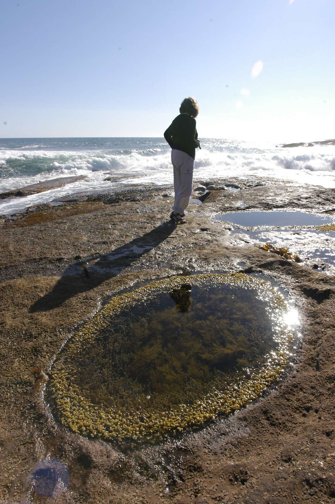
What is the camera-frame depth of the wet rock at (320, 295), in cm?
247.7
